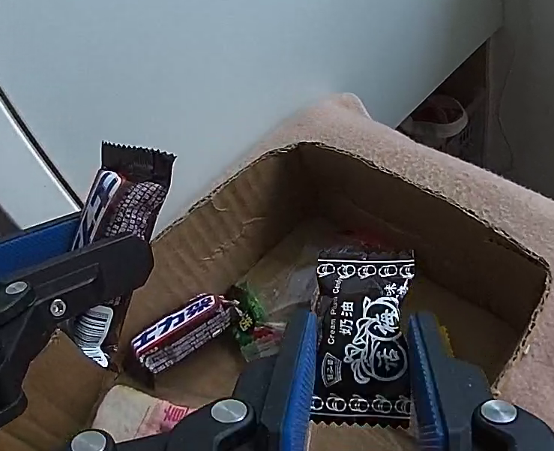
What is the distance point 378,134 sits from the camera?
1.091ft

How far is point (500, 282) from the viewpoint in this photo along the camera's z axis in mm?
192

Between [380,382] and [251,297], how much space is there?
149 mm

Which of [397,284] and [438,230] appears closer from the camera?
[397,284]

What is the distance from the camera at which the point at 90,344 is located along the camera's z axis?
0.467ft

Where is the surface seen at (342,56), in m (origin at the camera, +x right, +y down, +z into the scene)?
(0.057, -0.155, 0.401)

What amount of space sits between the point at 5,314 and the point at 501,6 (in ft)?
2.303

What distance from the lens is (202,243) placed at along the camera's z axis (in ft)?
0.822

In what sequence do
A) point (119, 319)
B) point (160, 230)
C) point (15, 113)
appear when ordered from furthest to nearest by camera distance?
point (160, 230) > point (15, 113) > point (119, 319)

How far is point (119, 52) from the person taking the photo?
0.860 feet

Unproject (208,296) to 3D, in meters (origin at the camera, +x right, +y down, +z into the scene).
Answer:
(-0.037, 0.038, 0.245)

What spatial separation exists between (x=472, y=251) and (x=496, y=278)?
0.017 meters

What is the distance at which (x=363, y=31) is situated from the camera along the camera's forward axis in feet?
1.324

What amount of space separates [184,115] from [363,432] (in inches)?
9.30

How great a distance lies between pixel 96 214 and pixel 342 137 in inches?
8.88

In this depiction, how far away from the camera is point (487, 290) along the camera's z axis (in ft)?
0.669

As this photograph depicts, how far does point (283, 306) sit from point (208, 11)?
7.92 inches

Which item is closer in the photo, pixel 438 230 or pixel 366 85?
pixel 438 230

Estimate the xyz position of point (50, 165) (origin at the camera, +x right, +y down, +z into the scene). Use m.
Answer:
(-0.143, -0.035, 0.264)

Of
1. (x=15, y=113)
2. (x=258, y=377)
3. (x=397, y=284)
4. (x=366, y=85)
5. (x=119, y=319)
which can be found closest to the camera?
(x=258, y=377)

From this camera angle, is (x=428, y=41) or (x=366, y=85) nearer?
(x=366, y=85)

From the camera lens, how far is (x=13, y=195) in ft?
0.800

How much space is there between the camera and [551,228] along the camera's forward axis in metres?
0.233
